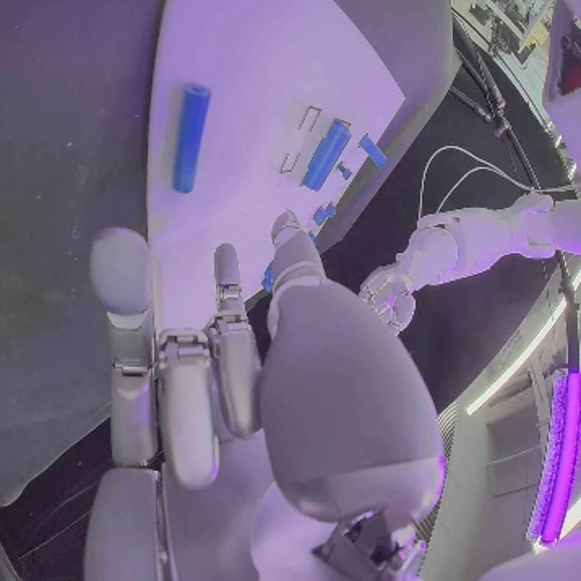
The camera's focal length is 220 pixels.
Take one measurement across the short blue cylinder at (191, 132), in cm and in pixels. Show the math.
True size ≈ 4.9 cm
Endpoints: (184, 192), (197, 86)
Size in the image = sqrt((197 - 184)^2 + (192 - 86)^2) = 107 px
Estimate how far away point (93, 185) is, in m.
0.087
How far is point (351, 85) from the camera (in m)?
0.165
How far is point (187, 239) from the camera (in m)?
0.178
